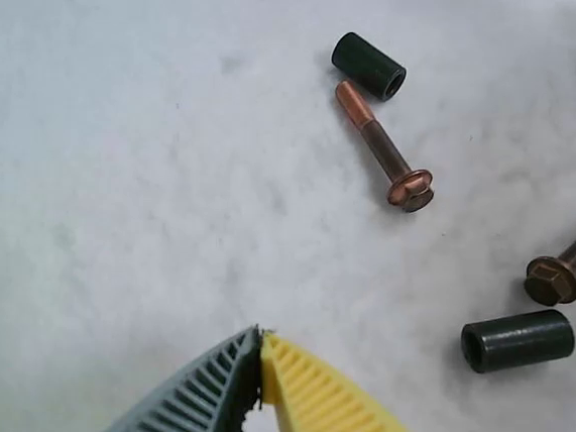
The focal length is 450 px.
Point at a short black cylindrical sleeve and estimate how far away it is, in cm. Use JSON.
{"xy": [368, 66], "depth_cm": 23.6}
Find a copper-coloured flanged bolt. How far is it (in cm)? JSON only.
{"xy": [383, 146], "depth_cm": 21.6}
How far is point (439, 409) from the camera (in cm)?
18.1
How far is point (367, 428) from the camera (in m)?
0.09
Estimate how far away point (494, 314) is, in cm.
19.5
